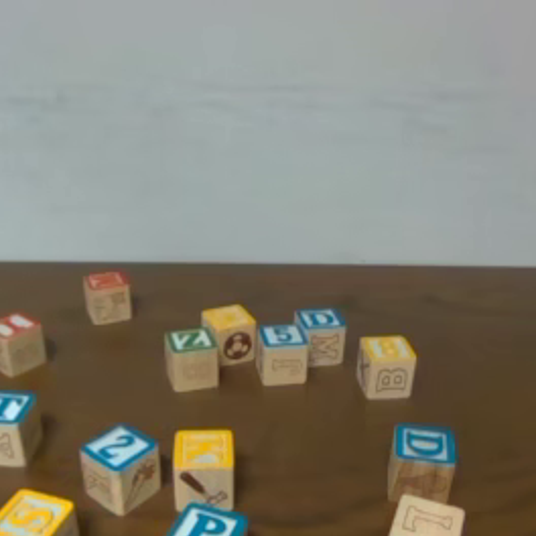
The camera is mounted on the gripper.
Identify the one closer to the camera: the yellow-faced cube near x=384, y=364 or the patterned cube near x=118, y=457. patterned cube
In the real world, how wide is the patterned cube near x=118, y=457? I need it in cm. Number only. 4.6
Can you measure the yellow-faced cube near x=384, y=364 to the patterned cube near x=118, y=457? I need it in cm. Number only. 18.5
